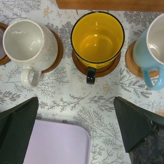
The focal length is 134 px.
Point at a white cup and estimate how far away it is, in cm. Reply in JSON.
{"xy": [29, 43], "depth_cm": 30.2}
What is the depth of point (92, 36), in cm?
29.6
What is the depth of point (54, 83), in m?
0.321
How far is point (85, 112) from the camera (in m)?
0.310
